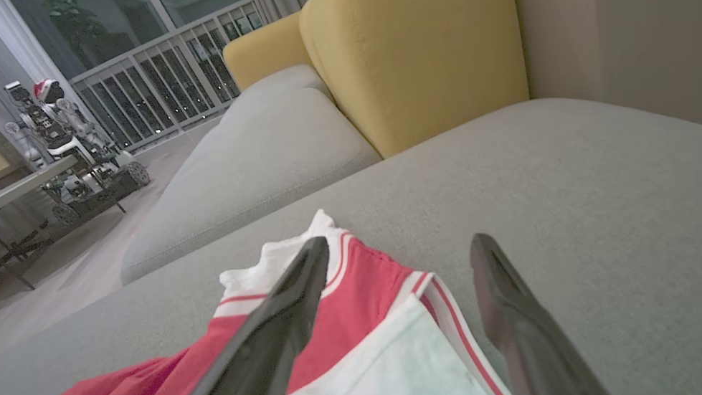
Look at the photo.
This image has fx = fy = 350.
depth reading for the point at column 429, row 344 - 8.5 in
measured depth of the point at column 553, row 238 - 10.2 in
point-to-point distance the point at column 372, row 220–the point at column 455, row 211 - 3.6 in
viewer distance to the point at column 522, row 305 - 3.0 in
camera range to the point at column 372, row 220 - 14.9 in
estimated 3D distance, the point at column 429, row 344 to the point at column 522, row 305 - 6.1 in
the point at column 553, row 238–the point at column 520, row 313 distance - 8.7 in
